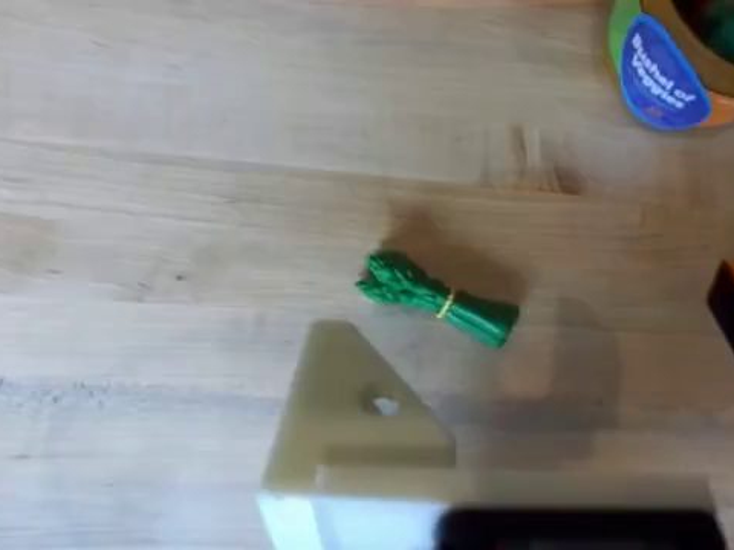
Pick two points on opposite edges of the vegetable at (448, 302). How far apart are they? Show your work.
Real size ≈ 9.4 cm
Edges: (366, 267), (510, 330)
Size in pixels = √((510 − 366)² + (330 − 267)²) = 157 px
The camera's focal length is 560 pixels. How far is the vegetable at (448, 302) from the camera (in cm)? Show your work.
Distance from the camera = focal length × real size ÷ size in pixels = 560 × 9.4 ÷ 157 = 33.5 cm
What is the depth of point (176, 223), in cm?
33.6
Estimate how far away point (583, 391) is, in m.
0.36
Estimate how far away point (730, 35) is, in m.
0.32
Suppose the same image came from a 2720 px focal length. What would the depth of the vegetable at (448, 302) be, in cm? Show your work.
Distance from the camera = focal length × real size ÷ size in pixels = 2720 × 9.4 ÷ 157 = 162.9 cm
